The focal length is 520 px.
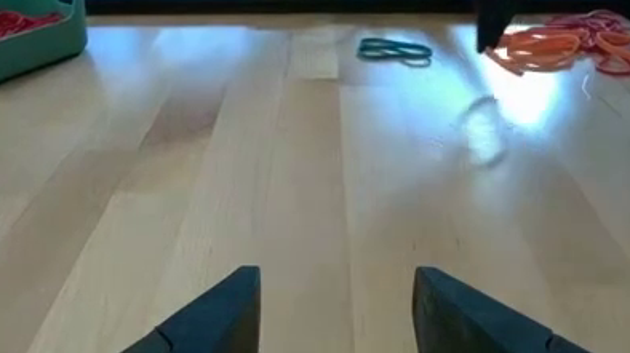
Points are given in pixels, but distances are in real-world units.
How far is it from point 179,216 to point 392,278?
0.121 metres

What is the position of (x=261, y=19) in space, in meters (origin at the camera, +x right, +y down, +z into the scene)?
(-0.059, -0.171, 0.573)

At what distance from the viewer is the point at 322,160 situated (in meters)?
0.335

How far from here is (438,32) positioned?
1.758ft

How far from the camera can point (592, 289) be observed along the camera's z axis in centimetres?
24.2

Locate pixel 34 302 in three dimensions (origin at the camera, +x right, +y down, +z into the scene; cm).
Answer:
(-12.9, 5.8, 23.0)

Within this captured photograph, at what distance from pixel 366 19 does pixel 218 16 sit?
16.5 cm

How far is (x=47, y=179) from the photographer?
1.033ft

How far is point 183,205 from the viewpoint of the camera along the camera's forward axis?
294mm

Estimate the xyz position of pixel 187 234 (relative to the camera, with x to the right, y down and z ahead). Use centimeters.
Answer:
(-6.8, 3.1, 27.3)

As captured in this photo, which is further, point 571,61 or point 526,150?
point 571,61

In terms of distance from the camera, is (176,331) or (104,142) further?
(104,142)

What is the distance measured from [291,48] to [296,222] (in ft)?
0.859

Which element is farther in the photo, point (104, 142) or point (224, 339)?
point (104, 142)

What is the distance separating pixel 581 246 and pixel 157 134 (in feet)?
0.893

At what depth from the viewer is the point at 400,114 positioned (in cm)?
38.9

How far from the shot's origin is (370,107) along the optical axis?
39.6 cm

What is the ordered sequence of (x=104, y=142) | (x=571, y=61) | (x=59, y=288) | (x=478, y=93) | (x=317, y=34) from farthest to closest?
(x=317, y=34)
(x=571, y=61)
(x=478, y=93)
(x=104, y=142)
(x=59, y=288)

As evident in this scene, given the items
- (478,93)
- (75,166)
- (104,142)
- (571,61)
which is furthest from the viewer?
(571,61)

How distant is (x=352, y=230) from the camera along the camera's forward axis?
0.276 meters

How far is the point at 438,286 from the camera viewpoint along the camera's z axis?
0.310ft

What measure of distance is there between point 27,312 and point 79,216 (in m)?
0.070

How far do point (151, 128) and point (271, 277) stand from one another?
0.578 feet
